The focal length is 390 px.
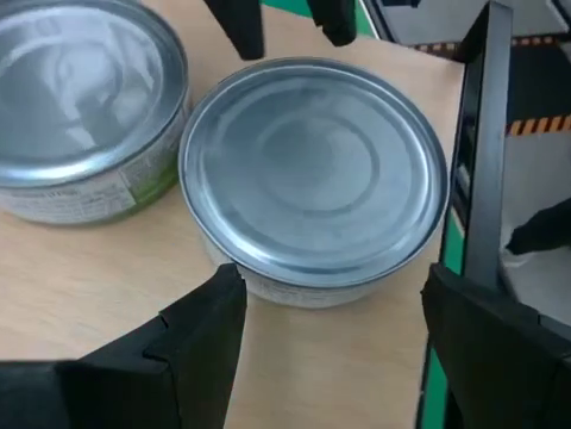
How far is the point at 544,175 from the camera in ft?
4.569

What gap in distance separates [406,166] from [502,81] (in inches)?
2.85

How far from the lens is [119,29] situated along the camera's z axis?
13.5 centimetres

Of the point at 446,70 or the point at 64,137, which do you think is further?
the point at 446,70

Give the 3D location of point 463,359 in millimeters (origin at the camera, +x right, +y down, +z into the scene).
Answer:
(39, 32, 82)

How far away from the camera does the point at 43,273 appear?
0.128 meters

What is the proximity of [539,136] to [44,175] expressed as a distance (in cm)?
175.8

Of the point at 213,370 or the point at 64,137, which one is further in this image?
the point at 64,137

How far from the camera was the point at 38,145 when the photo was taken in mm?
117

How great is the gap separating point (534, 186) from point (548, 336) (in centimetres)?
157.2

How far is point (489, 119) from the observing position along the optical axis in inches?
5.72

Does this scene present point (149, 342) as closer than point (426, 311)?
Yes

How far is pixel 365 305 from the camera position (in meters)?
0.131

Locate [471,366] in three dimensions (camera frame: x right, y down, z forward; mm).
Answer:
(39, 32, 79)

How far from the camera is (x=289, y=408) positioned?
115 millimetres

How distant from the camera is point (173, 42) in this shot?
13.5cm

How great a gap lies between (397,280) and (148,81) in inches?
4.33

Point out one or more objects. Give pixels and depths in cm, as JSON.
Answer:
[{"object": "silver tin", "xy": [312, 179], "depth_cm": 11.9}]
